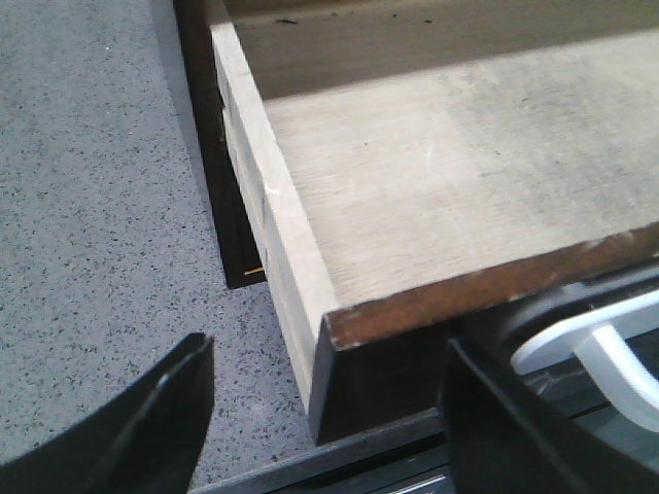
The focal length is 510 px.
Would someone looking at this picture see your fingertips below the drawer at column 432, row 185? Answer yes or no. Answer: yes
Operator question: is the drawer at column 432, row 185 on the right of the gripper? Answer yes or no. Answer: yes
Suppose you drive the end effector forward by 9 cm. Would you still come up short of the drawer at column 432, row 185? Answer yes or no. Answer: yes
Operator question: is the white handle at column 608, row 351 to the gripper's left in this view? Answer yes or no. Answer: no
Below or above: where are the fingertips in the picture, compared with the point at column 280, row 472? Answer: above
